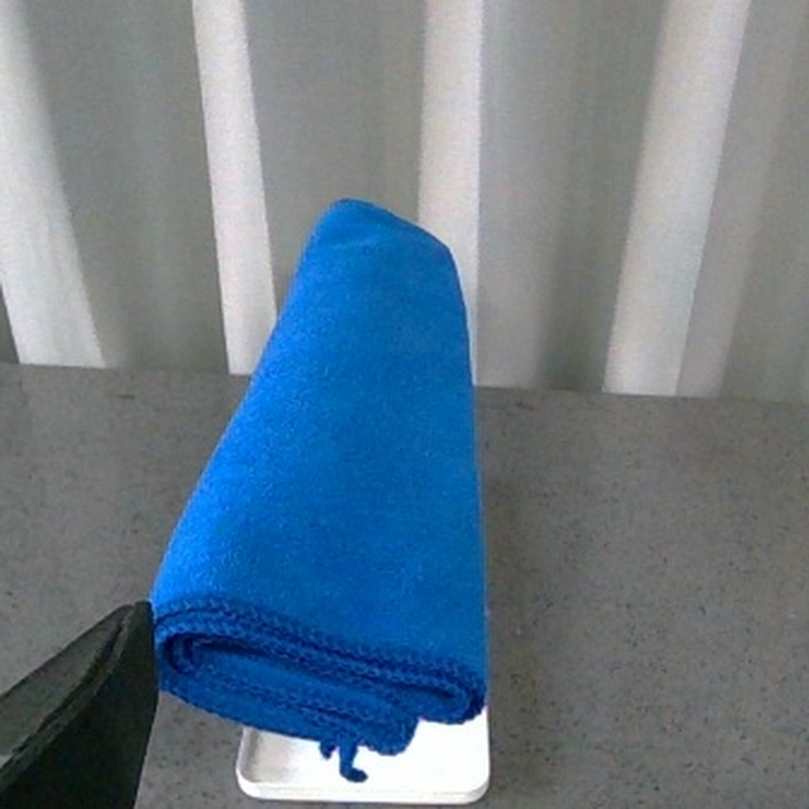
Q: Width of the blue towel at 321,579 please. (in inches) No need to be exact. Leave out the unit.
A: 4
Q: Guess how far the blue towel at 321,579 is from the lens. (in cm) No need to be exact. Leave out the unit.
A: 30
